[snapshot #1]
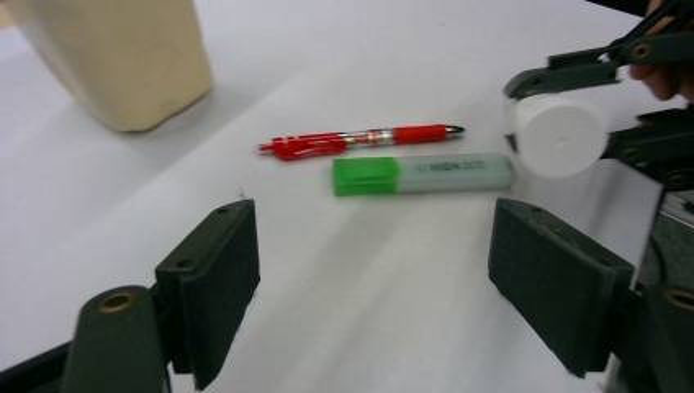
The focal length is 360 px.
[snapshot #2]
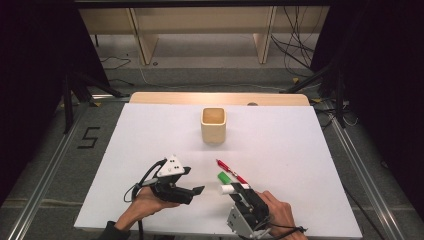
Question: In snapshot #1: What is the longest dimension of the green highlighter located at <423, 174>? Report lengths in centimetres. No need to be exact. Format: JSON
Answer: {"answer_cm": 12}

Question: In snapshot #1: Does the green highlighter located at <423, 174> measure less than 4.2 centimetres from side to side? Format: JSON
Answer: {"answer": true}

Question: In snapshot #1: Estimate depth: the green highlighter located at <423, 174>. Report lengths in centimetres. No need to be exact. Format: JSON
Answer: {"answer_cm": 23}

